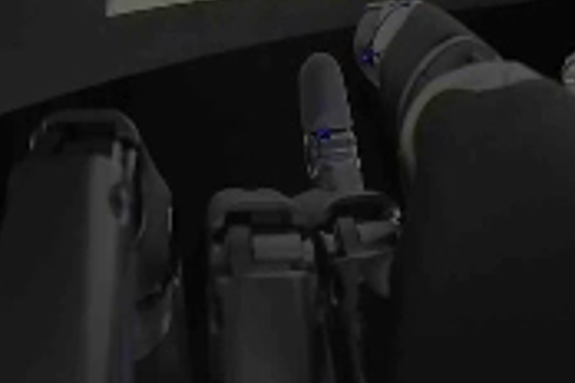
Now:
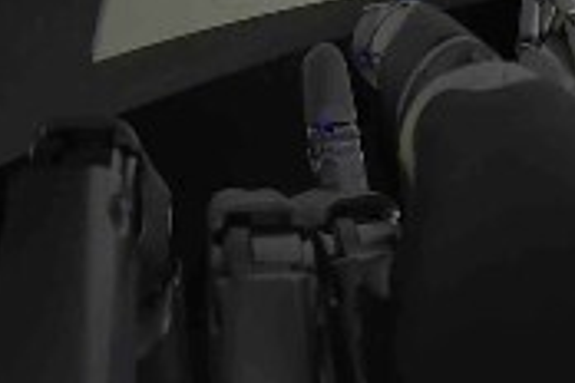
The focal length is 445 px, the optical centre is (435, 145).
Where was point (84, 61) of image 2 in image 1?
[97, 14]
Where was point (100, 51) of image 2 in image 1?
[114, 5]
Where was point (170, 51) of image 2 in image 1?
[179, 16]
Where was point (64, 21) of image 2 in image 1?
out of view
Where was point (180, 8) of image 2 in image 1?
out of view
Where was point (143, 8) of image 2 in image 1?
out of view
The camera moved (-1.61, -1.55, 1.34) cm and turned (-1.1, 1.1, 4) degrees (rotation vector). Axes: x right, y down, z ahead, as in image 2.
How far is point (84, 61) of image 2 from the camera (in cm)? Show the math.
Same point in image 1: (97, 14)
Lens distortion: too large to triangulate
Depth ~ 20.5 cm
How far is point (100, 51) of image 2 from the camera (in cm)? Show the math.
Same point in image 1: (114, 5)
Lens distortion: too large to triangulate
Depth ~ 20.0 cm
